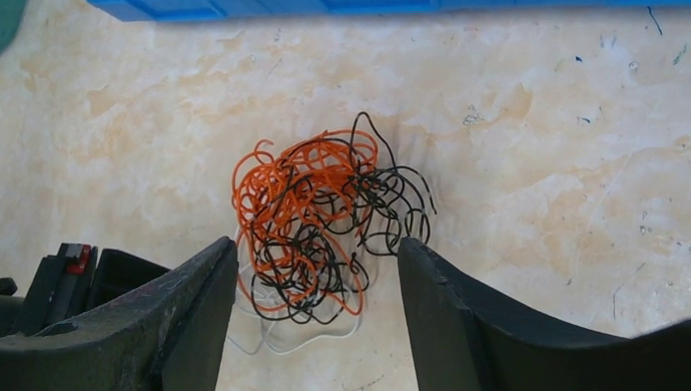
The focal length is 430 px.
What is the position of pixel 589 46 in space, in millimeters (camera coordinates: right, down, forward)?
(131, -80, 233)

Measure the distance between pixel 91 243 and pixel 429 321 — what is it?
350mm

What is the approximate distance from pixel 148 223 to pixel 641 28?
1.146 feet

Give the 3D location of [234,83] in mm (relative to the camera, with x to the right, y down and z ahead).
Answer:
(-84, -85, 324)

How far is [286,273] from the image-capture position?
27.3 cm

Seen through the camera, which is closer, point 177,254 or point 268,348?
point 268,348

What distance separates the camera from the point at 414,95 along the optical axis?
0.268m

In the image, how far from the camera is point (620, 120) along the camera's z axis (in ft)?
0.734

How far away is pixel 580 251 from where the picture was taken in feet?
0.736

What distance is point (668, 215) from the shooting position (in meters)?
0.212

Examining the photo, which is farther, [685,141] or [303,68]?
[303,68]

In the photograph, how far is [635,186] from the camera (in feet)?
0.716

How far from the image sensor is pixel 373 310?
0.262 m

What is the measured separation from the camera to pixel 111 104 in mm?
375

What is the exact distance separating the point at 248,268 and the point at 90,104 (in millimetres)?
232

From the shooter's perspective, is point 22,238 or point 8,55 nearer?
point 22,238

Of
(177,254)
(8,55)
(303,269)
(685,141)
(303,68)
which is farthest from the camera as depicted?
(8,55)

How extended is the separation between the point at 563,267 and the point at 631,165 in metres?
0.061

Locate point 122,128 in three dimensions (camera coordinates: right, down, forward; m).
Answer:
(-0.194, -0.058, 0.366)

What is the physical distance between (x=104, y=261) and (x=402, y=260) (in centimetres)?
16.3

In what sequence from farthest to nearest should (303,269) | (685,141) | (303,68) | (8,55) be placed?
(8,55), (303,68), (303,269), (685,141)

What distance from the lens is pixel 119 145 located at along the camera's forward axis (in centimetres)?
36.5

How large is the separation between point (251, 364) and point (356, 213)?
12.5 cm
